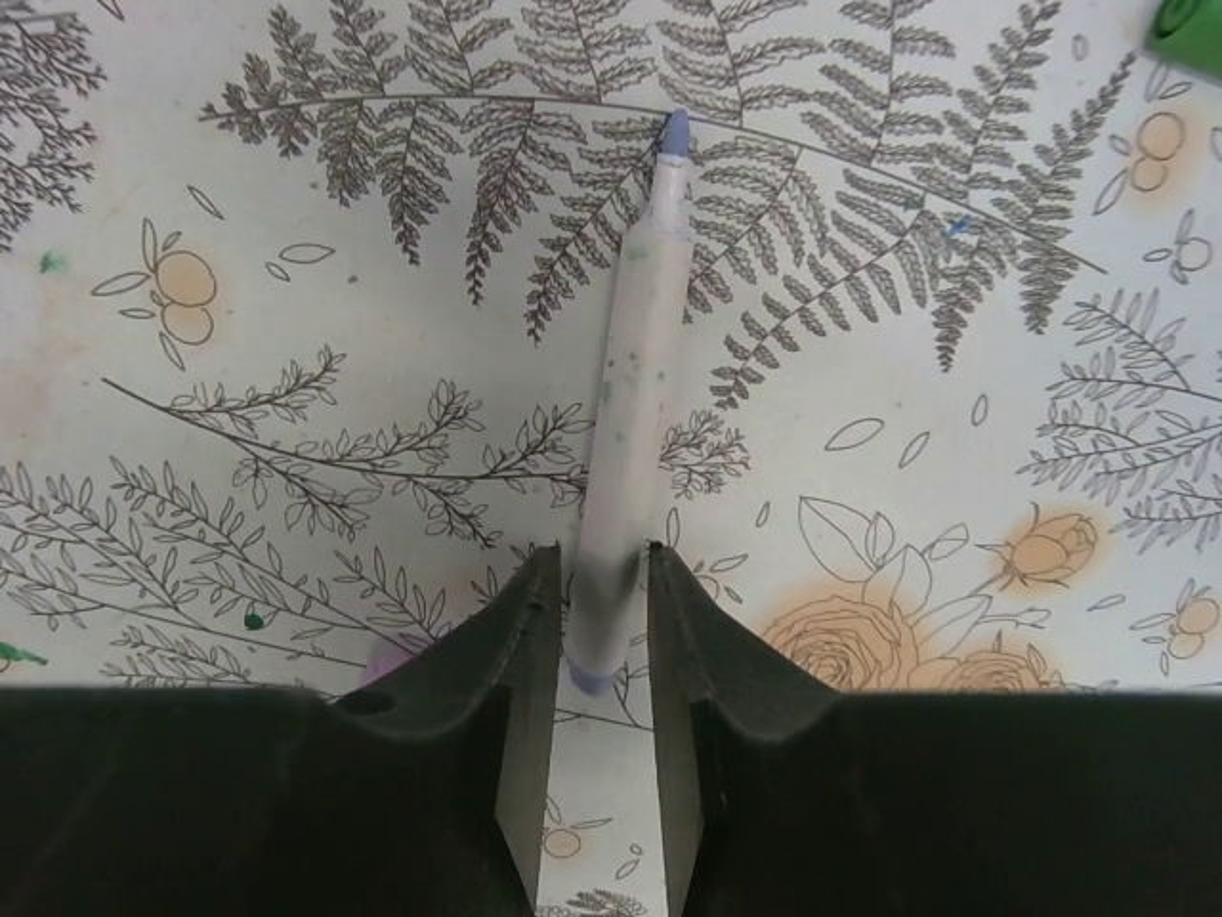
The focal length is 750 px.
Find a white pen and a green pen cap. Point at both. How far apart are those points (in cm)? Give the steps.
White pen: pixel (655, 253), depth ≈ 13.3 cm
Green pen cap: pixel (1186, 33), depth ≈ 12.4 cm
Offset in the image plane ≈ 9.4 cm
Depth offset = 13.3 - 12.4 = 0.9 cm
Straight-line distance = sqrt(offset in the image plane^2 + depth offset^2) = sqrt(9.4^2 + 0.9^2) = 9.4 cm
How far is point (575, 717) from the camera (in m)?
0.170
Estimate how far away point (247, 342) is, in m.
0.136
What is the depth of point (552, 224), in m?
0.133
